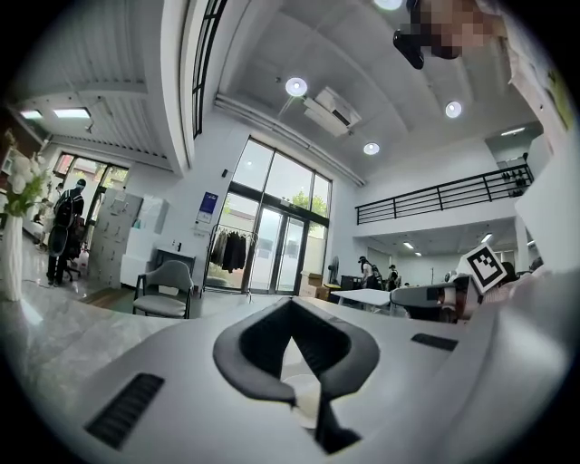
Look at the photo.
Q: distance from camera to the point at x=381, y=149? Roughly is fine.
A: ~440cm.
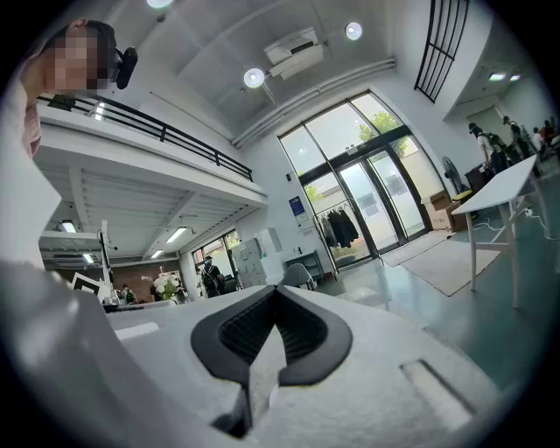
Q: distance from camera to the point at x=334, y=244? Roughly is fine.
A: ~263cm.
